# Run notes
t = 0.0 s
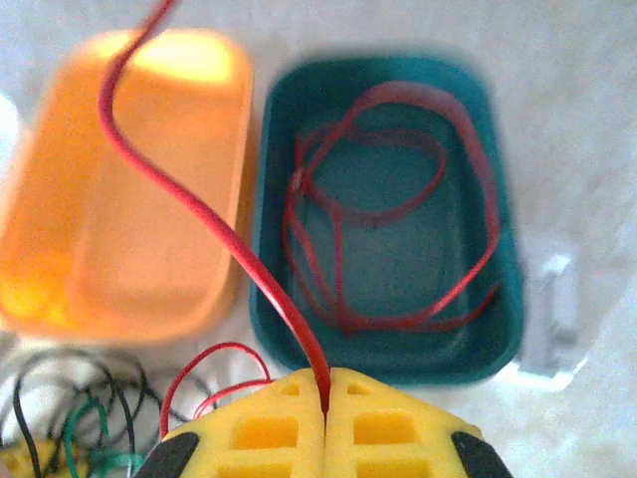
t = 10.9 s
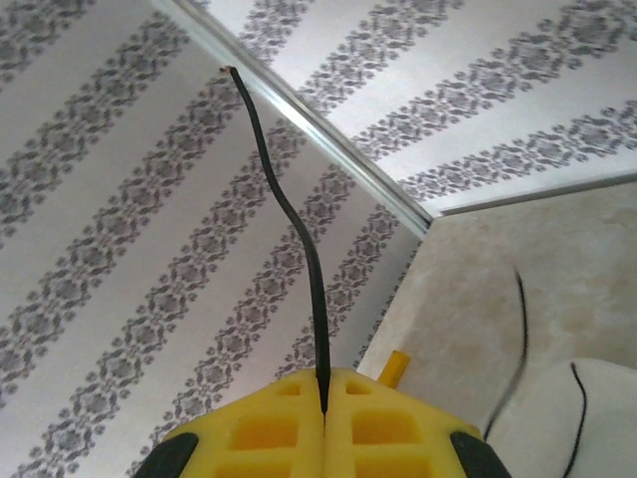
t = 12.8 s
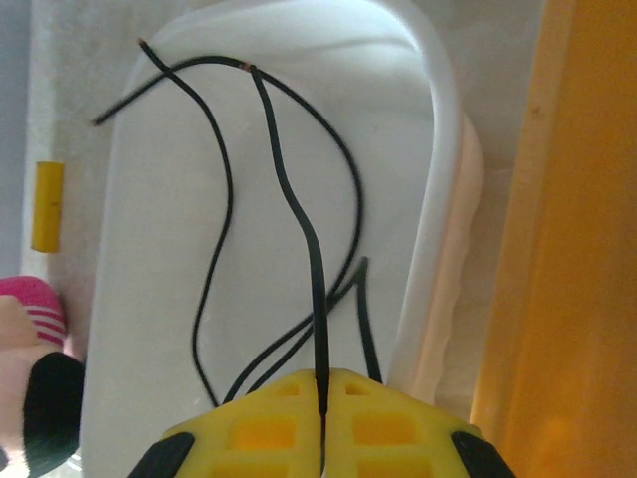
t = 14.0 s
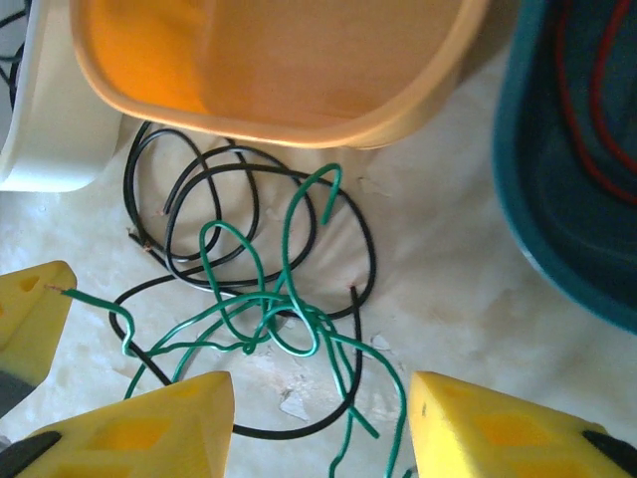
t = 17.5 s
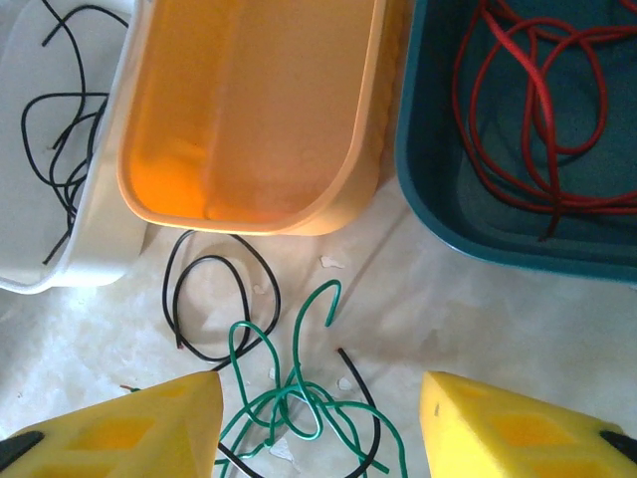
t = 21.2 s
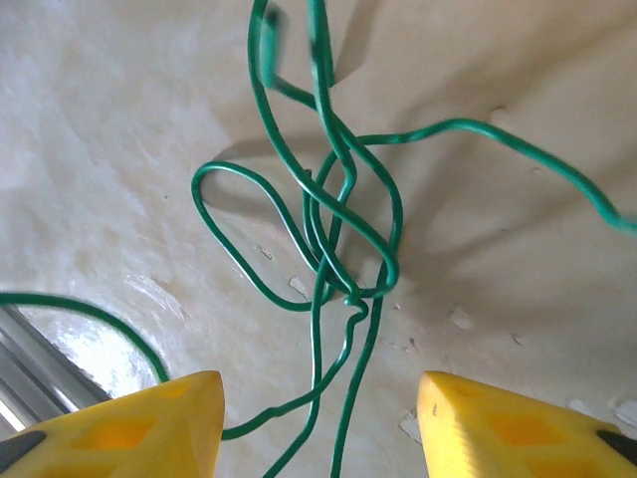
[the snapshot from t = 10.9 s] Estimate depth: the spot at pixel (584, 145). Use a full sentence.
Measured from the camera, the spot at pixel (584, 145) is 19.8 in away.

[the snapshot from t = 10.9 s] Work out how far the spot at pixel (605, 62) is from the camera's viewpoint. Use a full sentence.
From where the picture was taken, the spot at pixel (605, 62) is about 16.1 in away.

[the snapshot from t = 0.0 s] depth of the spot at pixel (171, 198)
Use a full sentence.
The spot at pixel (171, 198) has a depth from the camera of 13.3 in.

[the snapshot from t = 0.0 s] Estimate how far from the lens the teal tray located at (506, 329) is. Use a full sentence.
The teal tray located at (506, 329) is at a depth of 9.1 in.

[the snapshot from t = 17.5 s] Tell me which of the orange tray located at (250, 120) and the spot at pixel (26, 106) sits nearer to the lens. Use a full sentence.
Between the orange tray located at (250, 120) and the spot at pixel (26, 106), the lens is nearest to the orange tray located at (250, 120).

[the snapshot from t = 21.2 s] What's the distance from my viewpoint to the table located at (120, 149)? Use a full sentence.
Along the camera's viewing axis, the table located at (120, 149) is 6.5 in out.

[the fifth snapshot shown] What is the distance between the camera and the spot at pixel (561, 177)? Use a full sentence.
The depth of the spot at pixel (561, 177) is 7.7 in.

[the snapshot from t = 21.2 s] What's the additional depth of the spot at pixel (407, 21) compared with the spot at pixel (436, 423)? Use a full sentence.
The depth gap between the spot at pixel (436, 423) and the farther spot at pixel (407, 21) is 0.9 in.

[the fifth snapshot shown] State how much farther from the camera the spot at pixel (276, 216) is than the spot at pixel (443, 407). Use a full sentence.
The spot at pixel (276, 216) sits deeper in the scene than the spot at pixel (443, 407), by 7.2 in.

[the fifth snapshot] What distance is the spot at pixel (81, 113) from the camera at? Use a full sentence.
The camera is separated from the spot at pixel (81, 113) by 14.8 in.

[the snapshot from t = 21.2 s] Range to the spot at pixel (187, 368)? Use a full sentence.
Relative to the camera, the spot at pixel (187, 368) sits at a depth of 6.8 in.

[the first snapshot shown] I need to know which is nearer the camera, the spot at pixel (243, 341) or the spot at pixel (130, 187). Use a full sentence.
Of the spot at pixel (130, 187) and the spot at pixel (243, 341), the one nearer the lens is the spot at pixel (243, 341).

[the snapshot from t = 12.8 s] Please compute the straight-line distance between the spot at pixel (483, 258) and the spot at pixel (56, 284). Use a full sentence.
The spot at pixel (56, 284) lies at a distance from the spot at pixel (483, 258) of about 16.4 in.

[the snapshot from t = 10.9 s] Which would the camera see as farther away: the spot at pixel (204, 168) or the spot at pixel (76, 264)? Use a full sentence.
Of the spot at pixel (204, 168) and the spot at pixel (76, 264), the one with the larger depth is the spot at pixel (204, 168).

